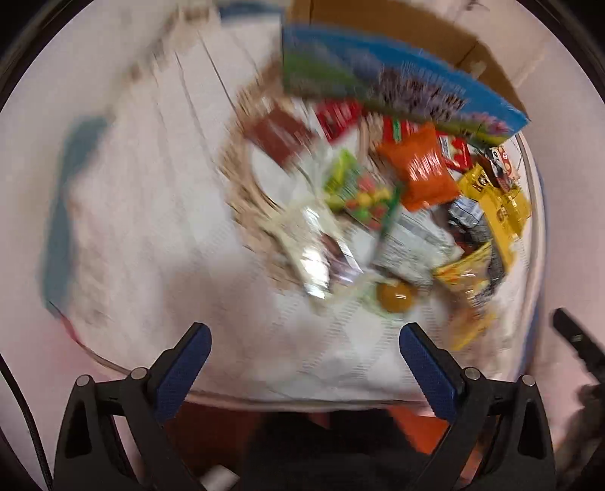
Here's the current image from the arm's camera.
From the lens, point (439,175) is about 23.3 cm away.
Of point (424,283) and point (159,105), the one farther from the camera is point (159,105).
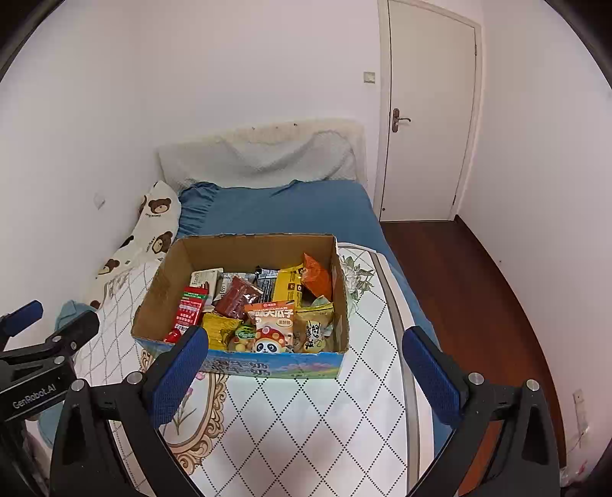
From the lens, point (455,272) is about 157.9 cm away.
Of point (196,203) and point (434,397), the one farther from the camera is point (196,203).
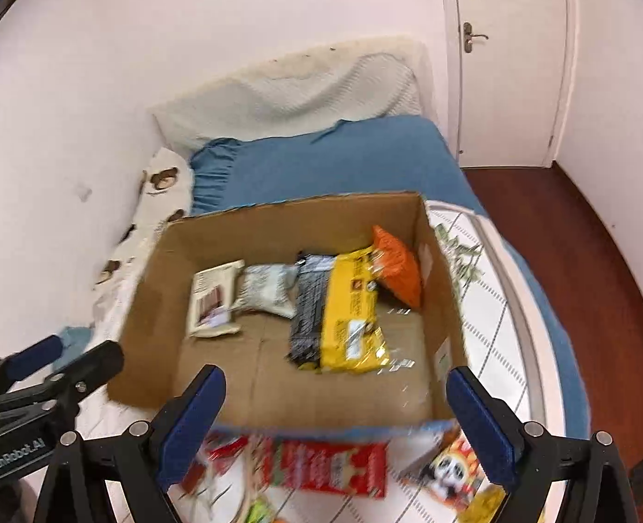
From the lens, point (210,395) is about 9.1 cm away.
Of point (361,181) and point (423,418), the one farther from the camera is point (361,181).
